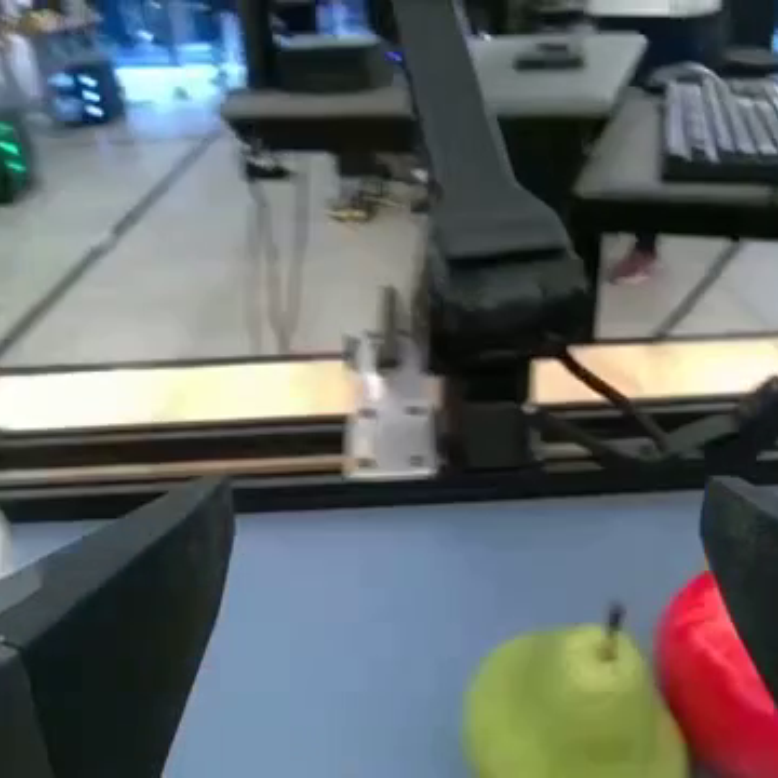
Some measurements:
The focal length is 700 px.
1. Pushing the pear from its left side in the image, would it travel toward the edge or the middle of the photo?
The edge.
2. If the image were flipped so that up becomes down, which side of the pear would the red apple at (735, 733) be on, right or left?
Right.
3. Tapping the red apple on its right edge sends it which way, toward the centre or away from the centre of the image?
Toward the centre.
